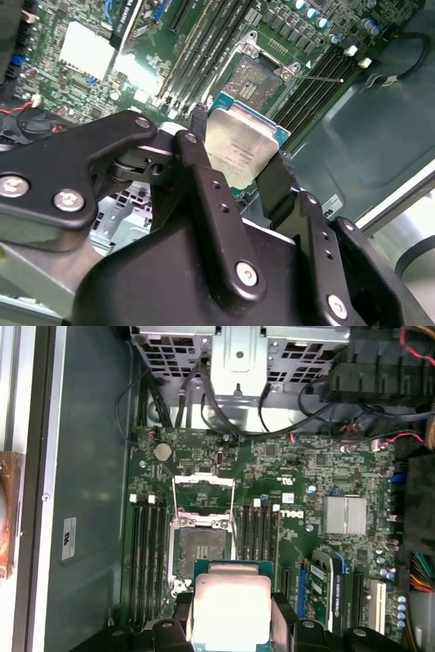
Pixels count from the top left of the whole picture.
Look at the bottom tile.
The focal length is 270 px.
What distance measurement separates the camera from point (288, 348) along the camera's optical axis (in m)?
0.25

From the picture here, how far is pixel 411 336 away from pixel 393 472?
0.14 m

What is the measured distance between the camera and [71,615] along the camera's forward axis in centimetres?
21.0

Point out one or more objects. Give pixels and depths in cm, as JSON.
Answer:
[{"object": "open cpu socket", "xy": [197, 546], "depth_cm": 30.6}]

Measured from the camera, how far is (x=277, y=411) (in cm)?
32.4

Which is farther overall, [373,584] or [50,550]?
[373,584]

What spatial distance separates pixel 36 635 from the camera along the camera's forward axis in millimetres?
159

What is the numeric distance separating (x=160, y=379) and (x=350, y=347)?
8.14 inches

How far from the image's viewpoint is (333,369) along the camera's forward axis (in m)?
0.25

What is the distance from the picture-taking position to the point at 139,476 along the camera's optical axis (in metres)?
0.31

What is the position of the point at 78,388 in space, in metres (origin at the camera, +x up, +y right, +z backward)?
(0.072, -0.096, -0.186)

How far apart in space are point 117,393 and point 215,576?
217 mm

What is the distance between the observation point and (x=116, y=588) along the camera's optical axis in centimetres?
30.4

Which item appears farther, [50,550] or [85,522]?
[85,522]

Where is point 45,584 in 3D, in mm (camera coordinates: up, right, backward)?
(-56, -103, -161)

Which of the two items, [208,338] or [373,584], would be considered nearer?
[208,338]

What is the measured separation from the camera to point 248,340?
0.23 meters

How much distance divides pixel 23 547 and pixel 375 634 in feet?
0.61
